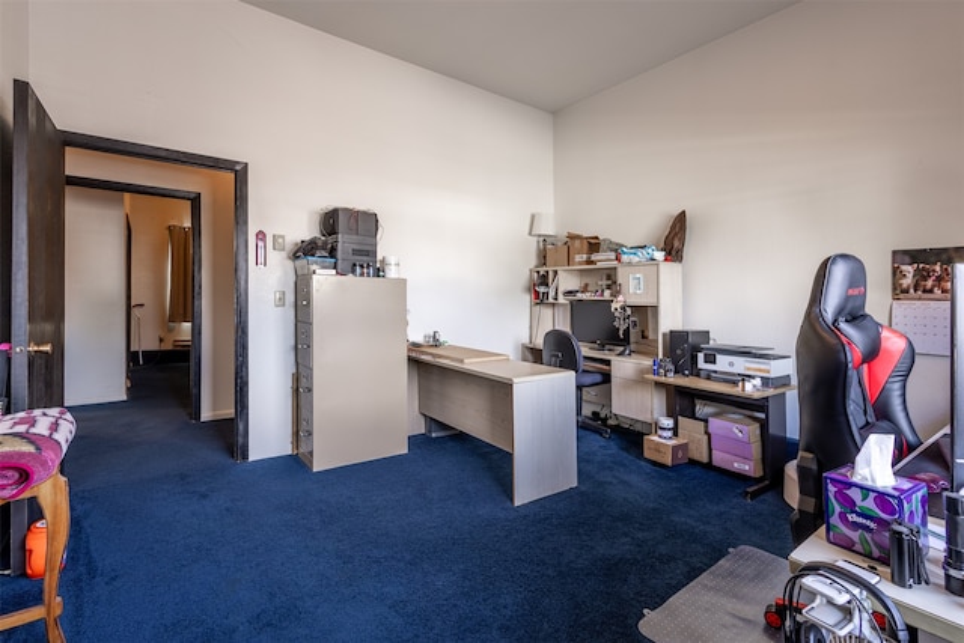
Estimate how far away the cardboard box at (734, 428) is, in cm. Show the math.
Edges: (707, 421), (760, 432)
True size ~ 35.8 cm
Apparent size = sqrt((760 - 707)**2 + (432 - 421)**2) = 54 px
Focal length ~ 470 px
Distance from the camera = focal length * true size / apparent size = 470 * 35.8 / 54 = 311.6 cm
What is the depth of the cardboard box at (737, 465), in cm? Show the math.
Edges: (711, 458), (763, 470)
True size ~ 35.1 cm
Apparent size = sqrt((763 - 711)**2 + (470 - 458)**2) = 53 px
Distance from the camera = focal length * true size / apparent size = 470 * 35.1 / 53 = 311.3 cm
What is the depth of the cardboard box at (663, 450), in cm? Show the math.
Edges: (642, 449), (688, 453)
True size ~ 32.9 cm
Apparent size = sqrt((688 - 642)**2 + (453 - 449)**2) = 46 px
Distance from the camera = focal length * true size / apparent size = 470 * 32.9 / 46 = 336.2 cm
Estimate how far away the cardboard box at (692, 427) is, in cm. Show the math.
Edges: (677, 425), (707, 425)
True size ~ 21.7 cm
Apparent size = 707 - 677 = 30 px
Distance from the camera = focal length * true size / apparent size = 470 * 21.7 / 30 = 340.0 cm
